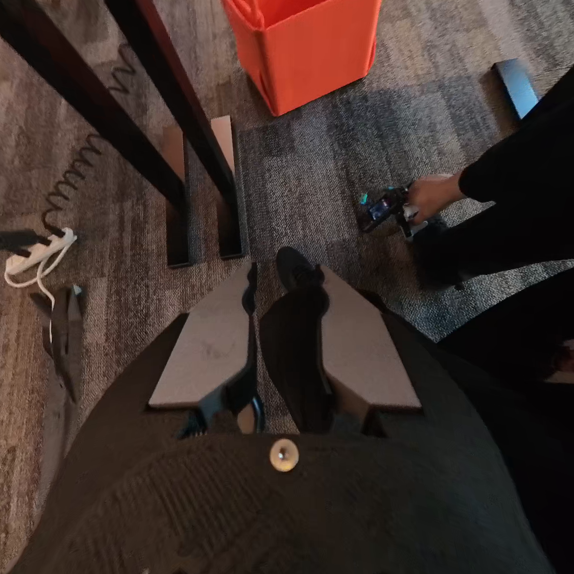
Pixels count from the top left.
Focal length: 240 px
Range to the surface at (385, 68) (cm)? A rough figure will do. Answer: approx. 92 centimeters
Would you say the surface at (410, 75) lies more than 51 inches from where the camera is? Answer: no
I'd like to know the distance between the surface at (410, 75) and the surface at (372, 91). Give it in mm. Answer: approx. 154 millimeters
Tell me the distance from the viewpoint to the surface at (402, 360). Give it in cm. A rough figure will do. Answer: approx. 8 centimeters
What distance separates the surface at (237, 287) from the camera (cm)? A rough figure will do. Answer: approx. 11 centimeters
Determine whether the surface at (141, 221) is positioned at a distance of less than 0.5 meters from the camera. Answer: no
